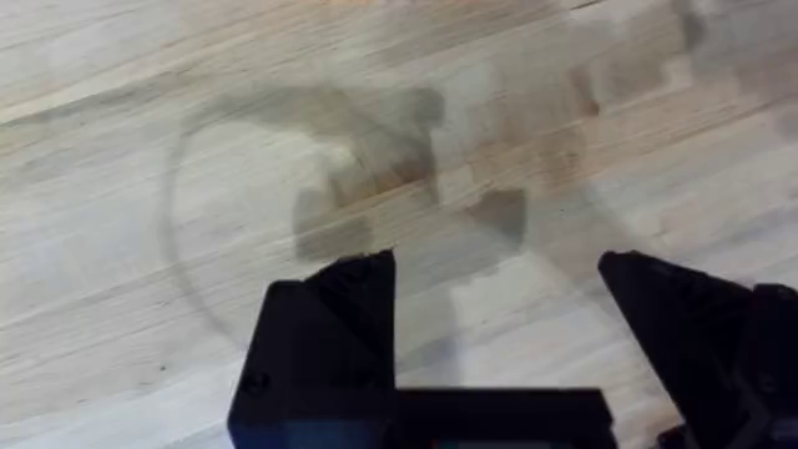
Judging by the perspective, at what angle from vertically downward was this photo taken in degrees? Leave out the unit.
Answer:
12
